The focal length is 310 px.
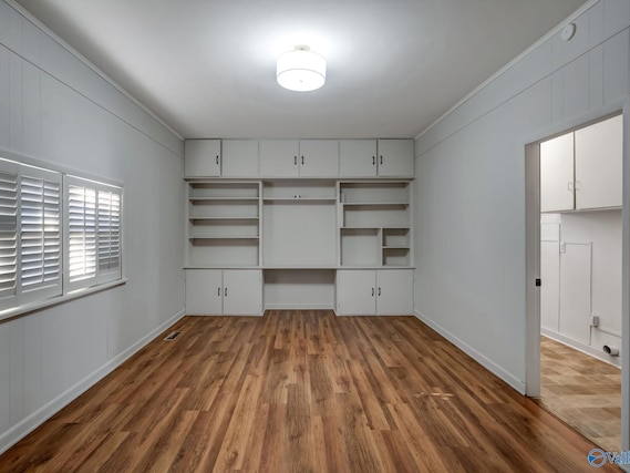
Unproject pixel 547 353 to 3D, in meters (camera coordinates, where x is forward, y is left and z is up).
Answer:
(3.40, -2.46, -1.25)

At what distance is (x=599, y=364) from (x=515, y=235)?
1.73 metres

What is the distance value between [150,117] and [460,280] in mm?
4015

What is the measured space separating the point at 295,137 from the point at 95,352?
3.58m

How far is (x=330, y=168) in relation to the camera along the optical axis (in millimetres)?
4707

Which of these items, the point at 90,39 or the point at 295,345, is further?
the point at 295,345

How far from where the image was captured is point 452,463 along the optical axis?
1.76m

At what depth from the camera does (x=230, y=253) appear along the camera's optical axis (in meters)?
5.03

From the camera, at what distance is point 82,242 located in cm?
240

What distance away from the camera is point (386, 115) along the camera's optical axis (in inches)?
150

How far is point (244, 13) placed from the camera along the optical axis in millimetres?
1983

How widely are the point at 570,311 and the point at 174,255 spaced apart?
4.95m

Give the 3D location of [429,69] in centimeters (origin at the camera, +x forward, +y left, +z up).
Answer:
(272, -98, 145)

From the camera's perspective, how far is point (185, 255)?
4.70 metres

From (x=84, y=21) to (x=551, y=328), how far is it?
213 inches

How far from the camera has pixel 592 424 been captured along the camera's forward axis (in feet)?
7.02

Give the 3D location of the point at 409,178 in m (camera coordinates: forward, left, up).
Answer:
(4.87, -1.45, 0.89)

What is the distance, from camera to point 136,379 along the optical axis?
2636 millimetres

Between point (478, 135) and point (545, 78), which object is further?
point (478, 135)

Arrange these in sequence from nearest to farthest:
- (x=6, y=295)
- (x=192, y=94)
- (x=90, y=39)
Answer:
(x=6, y=295) < (x=90, y=39) < (x=192, y=94)

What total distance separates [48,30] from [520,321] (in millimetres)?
4102

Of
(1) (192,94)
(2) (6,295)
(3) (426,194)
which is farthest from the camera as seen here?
(3) (426,194)
